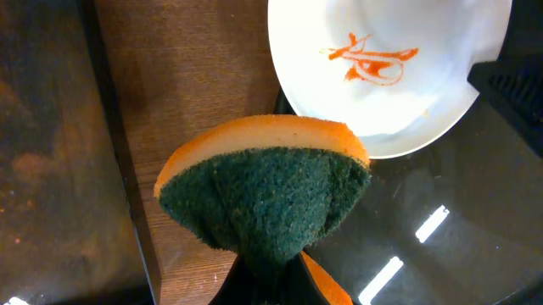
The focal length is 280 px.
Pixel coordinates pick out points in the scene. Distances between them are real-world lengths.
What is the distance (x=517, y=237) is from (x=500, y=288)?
5.5cm

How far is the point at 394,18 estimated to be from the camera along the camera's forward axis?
0.204 meters

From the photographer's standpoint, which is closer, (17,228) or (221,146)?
(221,146)

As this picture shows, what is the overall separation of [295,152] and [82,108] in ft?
0.629

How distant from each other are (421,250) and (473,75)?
6.24 inches

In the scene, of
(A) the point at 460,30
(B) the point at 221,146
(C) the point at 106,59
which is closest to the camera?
(B) the point at 221,146

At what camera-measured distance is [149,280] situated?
204 mm

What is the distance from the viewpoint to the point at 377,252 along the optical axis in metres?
0.248

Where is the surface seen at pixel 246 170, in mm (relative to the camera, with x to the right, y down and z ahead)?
(-6, 4, 66)

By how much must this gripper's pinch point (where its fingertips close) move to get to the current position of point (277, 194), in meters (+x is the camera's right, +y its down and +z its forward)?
(0.002, -0.024, -0.027)

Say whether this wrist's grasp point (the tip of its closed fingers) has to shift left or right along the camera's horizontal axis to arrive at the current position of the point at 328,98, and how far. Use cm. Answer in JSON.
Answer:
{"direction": "right", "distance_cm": 4.3}

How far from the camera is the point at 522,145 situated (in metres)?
0.256

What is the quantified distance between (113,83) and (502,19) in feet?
0.978

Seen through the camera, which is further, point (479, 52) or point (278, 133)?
point (479, 52)

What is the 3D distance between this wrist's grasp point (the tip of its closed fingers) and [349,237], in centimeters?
16.6

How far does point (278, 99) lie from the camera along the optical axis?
210 mm

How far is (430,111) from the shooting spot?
0.226 m

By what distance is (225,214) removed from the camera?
71 mm

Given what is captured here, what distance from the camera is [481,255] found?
0.874 feet

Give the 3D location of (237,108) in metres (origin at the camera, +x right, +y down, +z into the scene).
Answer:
(-0.027, -0.034, 0.212)

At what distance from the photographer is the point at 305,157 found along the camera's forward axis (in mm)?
67

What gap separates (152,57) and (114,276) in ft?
0.559

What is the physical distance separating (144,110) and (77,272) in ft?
0.440

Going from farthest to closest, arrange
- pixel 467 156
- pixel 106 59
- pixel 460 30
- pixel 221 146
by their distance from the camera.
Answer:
pixel 467 156 → pixel 460 30 → pixel 106 59 → pixel 221 146

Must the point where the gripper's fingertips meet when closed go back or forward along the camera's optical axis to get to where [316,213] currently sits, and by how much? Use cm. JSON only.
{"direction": "back", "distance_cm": 2.2}

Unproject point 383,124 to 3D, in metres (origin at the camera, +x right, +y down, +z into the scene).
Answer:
(0.089, -0.023, 0.221)

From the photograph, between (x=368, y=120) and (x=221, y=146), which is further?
(x=368, y=120)
